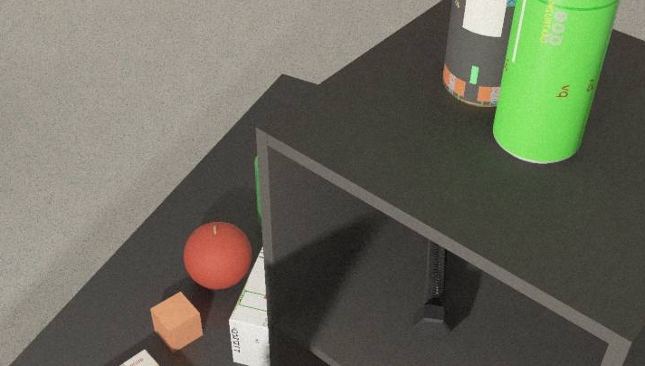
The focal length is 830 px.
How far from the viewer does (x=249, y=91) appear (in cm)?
236.8

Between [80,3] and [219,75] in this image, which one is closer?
[219,75]

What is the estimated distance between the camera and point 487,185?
48.3cm

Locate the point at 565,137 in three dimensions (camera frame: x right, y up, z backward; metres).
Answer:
(0.141, 0.026, -0.481)

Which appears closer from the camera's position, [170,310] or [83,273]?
[170,310]

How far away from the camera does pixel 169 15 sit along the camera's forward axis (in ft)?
8.757

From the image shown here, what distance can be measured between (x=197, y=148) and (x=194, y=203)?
3.896ft

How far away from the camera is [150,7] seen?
270.6cm

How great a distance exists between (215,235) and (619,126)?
476 mm

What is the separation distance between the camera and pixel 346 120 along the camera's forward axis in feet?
1.729

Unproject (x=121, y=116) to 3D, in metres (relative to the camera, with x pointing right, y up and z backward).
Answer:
(-0.555, 0.184, -2.282)

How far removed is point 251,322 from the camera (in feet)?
2.614

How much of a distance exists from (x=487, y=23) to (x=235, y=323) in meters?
0.425

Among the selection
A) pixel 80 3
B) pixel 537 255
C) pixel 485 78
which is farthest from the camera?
pixel 80 3

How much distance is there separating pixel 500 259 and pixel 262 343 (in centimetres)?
41.5

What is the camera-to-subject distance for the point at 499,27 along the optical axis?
0.493 meters

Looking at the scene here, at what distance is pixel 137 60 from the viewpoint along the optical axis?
2483mm

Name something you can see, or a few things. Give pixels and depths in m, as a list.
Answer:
- block [176,322]: 0.837 m
